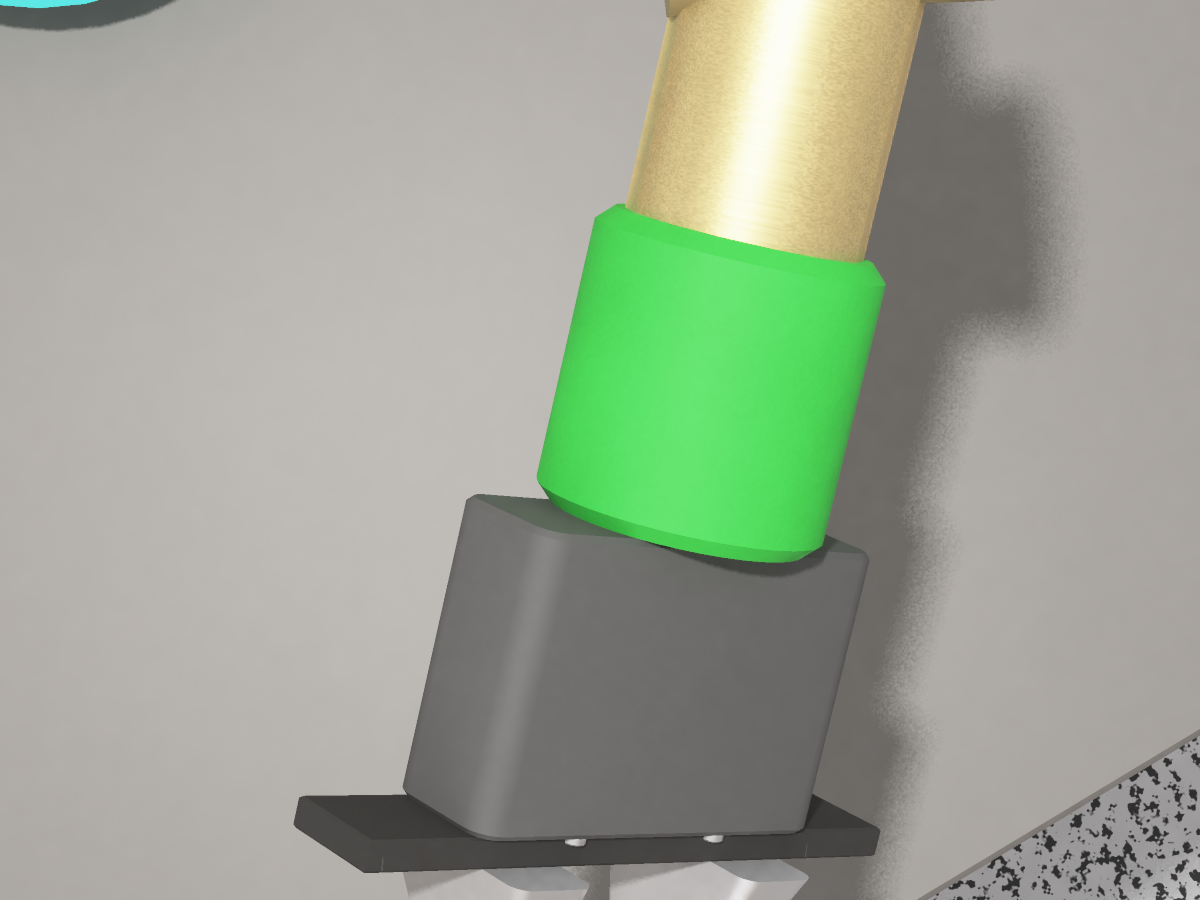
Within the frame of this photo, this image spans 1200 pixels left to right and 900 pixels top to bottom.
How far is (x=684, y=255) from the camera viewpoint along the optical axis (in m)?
0.48

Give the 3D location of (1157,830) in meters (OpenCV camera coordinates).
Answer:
(0.340, 0.232, 1.712)

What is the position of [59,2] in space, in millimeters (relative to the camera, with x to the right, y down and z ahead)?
(-162, -134, 842)

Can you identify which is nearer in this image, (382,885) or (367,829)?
(367,829)

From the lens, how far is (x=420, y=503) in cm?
86.6

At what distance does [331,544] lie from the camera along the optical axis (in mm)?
865

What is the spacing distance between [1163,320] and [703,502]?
418 mm

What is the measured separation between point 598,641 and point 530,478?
1.240 feet

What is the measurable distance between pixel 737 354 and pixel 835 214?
3.1 cm

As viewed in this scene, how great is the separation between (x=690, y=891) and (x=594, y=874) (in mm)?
330

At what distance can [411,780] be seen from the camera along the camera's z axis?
50.1 centimetres

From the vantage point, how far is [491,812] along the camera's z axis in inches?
19.15

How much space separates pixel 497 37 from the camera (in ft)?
2.88

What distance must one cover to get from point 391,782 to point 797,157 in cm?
41.9

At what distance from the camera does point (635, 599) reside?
0.49 metres

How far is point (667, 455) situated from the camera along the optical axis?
1.592ft

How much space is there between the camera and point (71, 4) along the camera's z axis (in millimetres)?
842

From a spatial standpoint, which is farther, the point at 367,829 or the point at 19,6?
the point at 19,6

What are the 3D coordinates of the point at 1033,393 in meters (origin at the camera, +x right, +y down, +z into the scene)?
(0.134, -0.018, 0.869)

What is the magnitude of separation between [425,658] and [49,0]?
229 millimetres
